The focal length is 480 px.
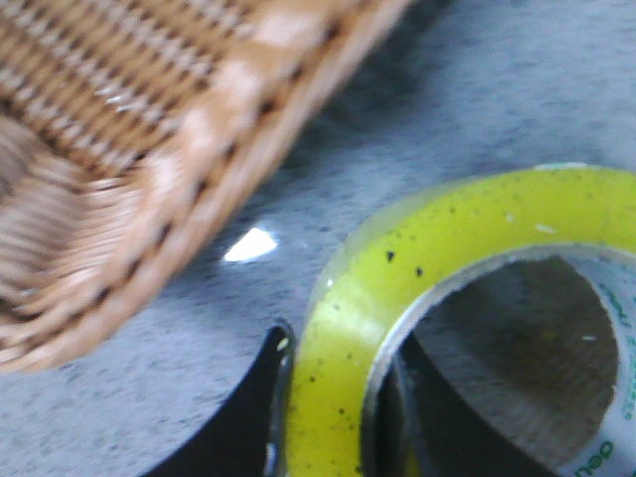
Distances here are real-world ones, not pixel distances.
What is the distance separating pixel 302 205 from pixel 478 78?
0.077m

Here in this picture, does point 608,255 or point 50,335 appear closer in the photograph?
point 608,255

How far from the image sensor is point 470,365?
181 millimetres

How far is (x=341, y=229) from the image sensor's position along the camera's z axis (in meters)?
0.180

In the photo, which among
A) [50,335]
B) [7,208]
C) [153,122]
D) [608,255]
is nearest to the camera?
[608,255]

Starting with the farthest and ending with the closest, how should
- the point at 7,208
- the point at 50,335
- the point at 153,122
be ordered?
the point at 153,122, the point at 7,208, the point at 50,335

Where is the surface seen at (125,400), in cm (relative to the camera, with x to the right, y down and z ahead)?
(-7.6, 6.7, 19.0)

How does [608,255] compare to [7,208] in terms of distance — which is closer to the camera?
[608,255]

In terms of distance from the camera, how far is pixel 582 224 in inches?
3.26

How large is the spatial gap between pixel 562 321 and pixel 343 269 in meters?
0.125

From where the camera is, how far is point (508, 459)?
6.6cm

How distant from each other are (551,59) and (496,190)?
0.115 metres

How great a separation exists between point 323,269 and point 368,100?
64mm

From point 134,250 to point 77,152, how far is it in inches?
2.79

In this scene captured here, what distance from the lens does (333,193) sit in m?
0.179

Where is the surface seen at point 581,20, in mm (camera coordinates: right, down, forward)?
(90, -72, 170)

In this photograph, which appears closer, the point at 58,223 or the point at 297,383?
the point at 297,383

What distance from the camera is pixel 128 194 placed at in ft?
0.504

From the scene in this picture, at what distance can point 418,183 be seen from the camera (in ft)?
0.582

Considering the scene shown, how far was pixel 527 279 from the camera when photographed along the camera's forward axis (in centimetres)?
17.6

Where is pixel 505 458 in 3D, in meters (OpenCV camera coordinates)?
(0.025, 0.031, 0.066)

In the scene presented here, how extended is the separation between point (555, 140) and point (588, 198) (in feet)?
0.336

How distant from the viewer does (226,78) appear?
0.135 meters
